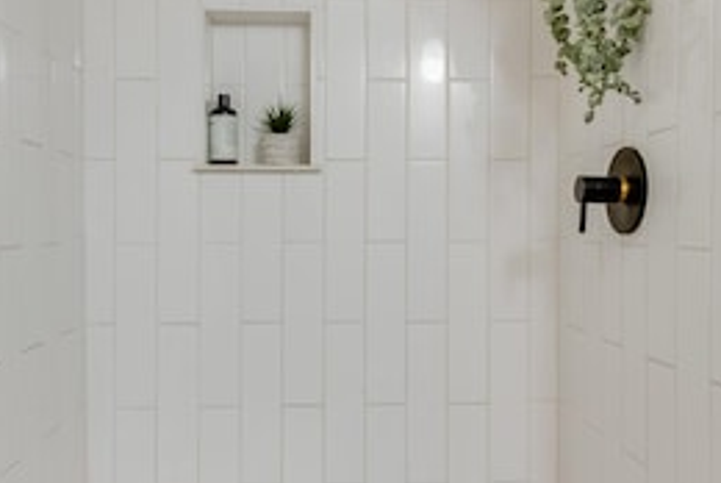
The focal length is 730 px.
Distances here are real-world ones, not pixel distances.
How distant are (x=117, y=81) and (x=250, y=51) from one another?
36 centimetres

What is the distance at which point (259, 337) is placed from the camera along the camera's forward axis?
1.78 meters

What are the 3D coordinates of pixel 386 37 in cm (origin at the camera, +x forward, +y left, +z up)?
(177, -6, 50)

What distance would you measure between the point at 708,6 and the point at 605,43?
223mm

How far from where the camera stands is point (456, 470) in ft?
5.97

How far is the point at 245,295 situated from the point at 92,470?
1.85 ft

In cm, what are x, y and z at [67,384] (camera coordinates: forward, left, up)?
(163, 66, -32)

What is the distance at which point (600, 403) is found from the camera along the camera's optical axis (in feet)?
5.10

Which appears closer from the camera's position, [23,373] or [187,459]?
[23,373]

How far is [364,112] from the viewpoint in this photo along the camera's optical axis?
1769 mm

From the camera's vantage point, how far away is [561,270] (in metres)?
1.78

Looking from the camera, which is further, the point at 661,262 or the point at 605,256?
the point at 605,256

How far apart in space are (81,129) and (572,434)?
1363mm

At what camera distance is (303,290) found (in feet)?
5.86

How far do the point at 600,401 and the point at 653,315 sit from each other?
321mm

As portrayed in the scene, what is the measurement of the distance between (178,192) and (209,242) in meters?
0.14

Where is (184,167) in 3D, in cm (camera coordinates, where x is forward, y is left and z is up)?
(176, 43, 18)

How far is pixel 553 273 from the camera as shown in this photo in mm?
1818

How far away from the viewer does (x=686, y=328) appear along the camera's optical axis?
1.19 meters

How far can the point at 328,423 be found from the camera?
1798 mm

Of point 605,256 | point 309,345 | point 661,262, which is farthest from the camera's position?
point 309,345

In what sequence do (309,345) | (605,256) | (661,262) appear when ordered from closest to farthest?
(661,262)
(605,256)
(309,345)

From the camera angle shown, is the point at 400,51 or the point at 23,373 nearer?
the point at 23,373
